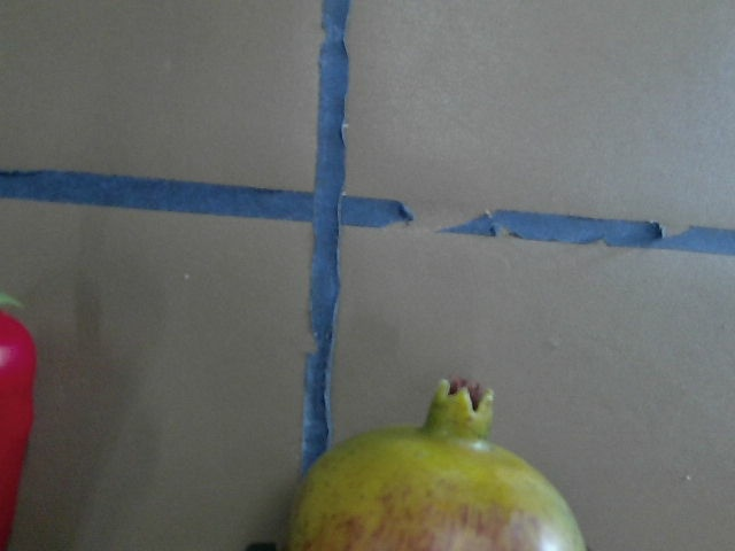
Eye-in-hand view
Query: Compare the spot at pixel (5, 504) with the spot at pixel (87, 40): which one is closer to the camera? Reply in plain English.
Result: Of the spot at pixel (5, 504) and the spot at pixel (87, 40), the shallower in depth is the spot at pixel (5, 504).
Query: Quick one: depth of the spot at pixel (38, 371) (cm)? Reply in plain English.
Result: Relative to the camera, the spot at pixel (38, 371) sits at a depth of 15.3 centimeters.
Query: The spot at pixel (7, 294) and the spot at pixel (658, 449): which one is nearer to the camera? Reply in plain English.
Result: Of the spot at pixel (7, 294) and the spot at pixel (658, 449), the lower depth value goes to the spot at pixel (7, 294).
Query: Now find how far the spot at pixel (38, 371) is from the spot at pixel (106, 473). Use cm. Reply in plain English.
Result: The spot at pixel (106, 473) and the spot at pixel (38, 371) are 3.5 centimeters apart.
